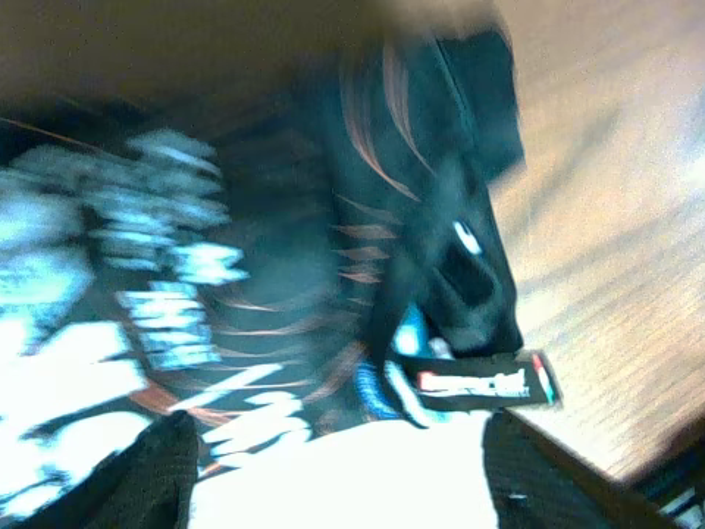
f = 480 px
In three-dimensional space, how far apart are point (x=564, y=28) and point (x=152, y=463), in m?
My estimate is 0.225 m.

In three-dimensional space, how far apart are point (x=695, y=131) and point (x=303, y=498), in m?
My estimate is 0.263 m.

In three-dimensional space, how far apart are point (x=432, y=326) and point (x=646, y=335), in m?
My estimate is 0.145 m.

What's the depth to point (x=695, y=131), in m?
Estimated at 0.238 m.

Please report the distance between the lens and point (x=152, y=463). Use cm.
7.3 cm.

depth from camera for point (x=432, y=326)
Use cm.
Approximately 19.5 cm.

